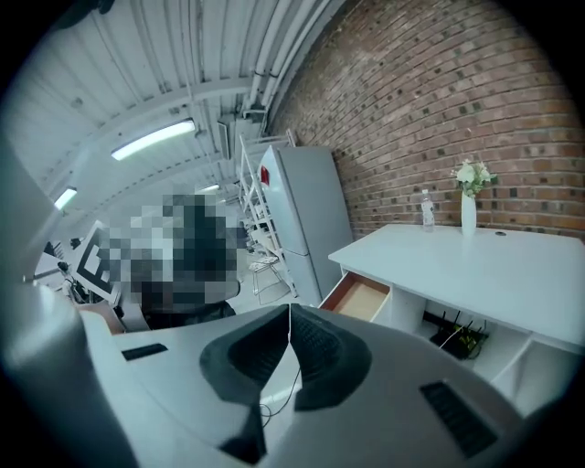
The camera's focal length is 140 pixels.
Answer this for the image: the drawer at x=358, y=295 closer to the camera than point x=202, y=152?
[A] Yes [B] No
[A]
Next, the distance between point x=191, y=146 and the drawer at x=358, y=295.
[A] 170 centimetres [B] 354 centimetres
[B]
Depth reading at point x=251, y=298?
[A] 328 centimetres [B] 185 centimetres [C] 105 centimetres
[B]
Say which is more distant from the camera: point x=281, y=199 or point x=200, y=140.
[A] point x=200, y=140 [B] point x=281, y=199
[A]
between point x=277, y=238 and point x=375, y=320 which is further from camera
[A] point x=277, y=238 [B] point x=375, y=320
[A]
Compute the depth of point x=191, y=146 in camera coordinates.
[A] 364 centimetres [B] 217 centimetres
[B]
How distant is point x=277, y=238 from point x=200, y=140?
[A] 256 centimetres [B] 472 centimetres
[A]
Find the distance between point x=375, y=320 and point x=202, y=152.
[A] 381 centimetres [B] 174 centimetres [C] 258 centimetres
[A]
